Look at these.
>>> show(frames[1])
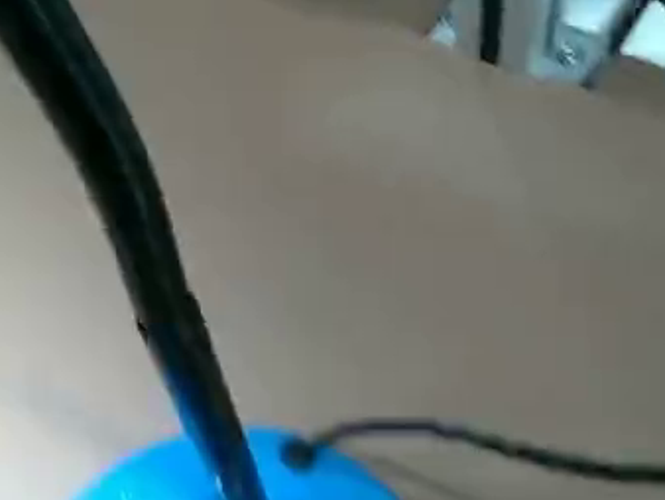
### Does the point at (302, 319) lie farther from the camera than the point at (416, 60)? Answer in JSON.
{"result": false}

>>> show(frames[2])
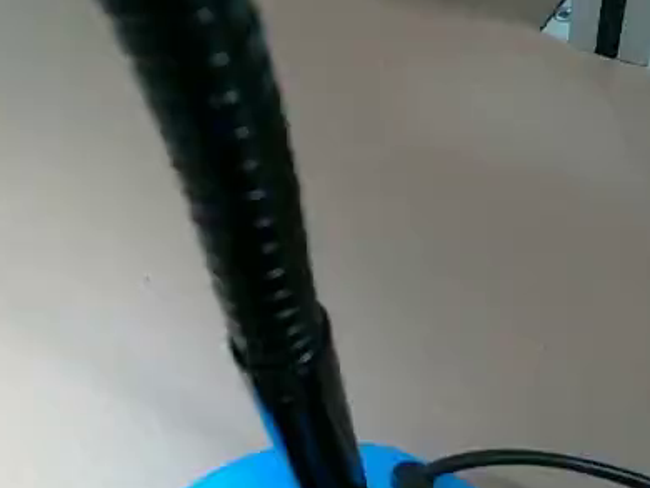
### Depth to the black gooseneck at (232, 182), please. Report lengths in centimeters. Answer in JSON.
{"result_cm": 6.1}

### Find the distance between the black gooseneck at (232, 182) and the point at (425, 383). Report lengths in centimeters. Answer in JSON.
{"result_cm": 16.8}

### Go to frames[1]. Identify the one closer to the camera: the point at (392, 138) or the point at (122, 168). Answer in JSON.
{"result": "point at (122, 168)"}

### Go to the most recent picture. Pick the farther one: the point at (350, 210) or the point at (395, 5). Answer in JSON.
{"result": "point at (395, 5)"}

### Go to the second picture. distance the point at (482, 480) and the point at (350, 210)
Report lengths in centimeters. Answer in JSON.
{"result_cm": 12.2}

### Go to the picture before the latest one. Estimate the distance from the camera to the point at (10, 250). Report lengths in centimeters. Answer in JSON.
{"result_cm": 33.6}

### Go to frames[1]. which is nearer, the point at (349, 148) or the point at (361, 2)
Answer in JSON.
{"result": "point at (349, 148)"}

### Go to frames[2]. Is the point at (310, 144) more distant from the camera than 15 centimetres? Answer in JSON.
{"result": true}

